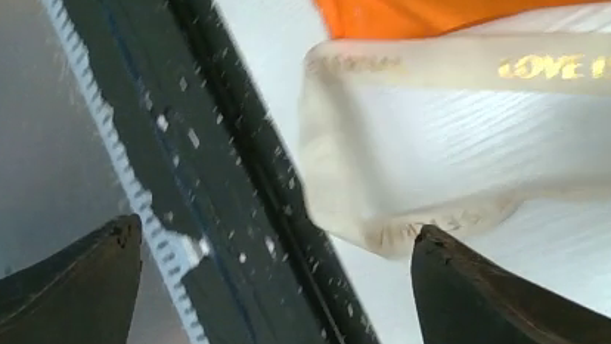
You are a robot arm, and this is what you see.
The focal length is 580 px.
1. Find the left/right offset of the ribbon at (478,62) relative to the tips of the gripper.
From here, 9.3 centimetres to the right.
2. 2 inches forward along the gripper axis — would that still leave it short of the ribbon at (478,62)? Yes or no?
Yes
